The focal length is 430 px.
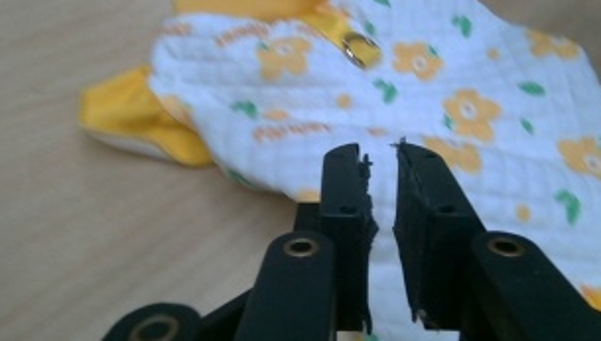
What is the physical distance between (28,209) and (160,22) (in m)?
0.13

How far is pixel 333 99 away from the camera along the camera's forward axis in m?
0.20

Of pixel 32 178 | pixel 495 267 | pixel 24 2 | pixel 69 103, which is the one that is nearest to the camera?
pixel 495 267

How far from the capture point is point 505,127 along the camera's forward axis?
201 mm

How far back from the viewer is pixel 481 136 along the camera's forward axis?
198 mm

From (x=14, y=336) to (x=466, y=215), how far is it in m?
0.17

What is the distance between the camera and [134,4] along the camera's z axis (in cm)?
26.5

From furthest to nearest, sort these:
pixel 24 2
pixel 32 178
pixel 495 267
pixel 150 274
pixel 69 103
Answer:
pixel 24 2, pixel 69 103, pixel 32 178, pixel 150 274, pixel 495 267

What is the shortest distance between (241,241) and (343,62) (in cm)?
10.1

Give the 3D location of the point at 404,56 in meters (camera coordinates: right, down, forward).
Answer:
(0.058, -0.063, 0.230)

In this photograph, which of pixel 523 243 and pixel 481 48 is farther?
pixel 481 48

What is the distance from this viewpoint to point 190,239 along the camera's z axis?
0.18m

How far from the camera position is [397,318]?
15.8cm

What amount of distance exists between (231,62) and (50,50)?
112mm

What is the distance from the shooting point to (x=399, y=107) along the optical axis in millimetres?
207

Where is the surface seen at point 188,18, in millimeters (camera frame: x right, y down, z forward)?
(-57, -78, 223)

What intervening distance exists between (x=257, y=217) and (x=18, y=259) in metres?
0.09

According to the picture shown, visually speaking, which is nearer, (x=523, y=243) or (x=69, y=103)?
(x=523, y=243)

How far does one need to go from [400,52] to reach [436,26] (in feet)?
0.10

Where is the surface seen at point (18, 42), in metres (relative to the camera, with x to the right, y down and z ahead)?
(-0.155, -0.071, 0.245)

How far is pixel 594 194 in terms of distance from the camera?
0.578 ft

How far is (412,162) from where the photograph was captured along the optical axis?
93 mm
